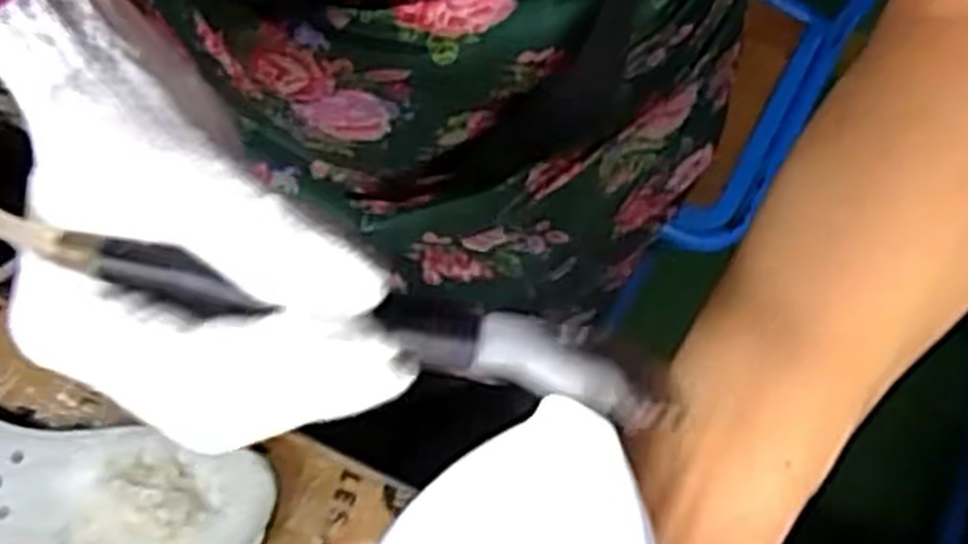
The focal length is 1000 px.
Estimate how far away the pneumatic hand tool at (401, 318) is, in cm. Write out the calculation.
Opposite edges: (62, 240), (659, 393)
Actual size across the view ~ 15.5 cm
Apparent size = sqrt((659 - 62)**2 + (393 - 240)**2) = 616 px
Depth = focal length * actual size / apparent size = 1000 * 15.5 / 616 = 25.2 cm
